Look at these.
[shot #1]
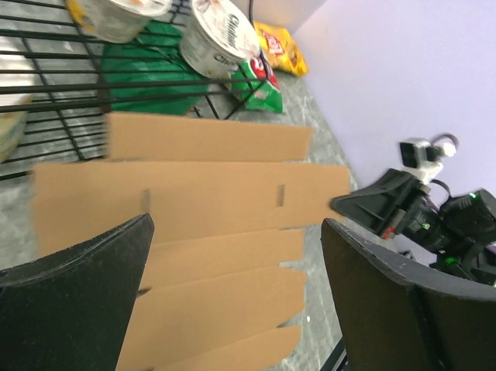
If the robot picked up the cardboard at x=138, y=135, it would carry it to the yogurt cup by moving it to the right in the frame.
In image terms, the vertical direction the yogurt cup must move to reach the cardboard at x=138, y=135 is down.
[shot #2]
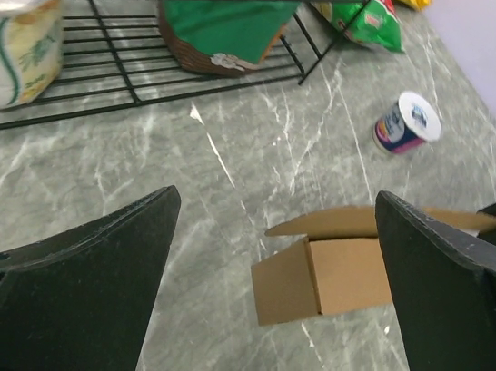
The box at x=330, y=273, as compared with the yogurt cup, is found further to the left in the image.
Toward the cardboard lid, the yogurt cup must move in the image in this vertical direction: down.
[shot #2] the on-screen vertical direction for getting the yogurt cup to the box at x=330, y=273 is down
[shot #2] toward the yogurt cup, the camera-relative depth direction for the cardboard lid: farther
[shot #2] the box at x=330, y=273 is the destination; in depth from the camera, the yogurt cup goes closer
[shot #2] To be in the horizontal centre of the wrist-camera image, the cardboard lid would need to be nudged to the left.
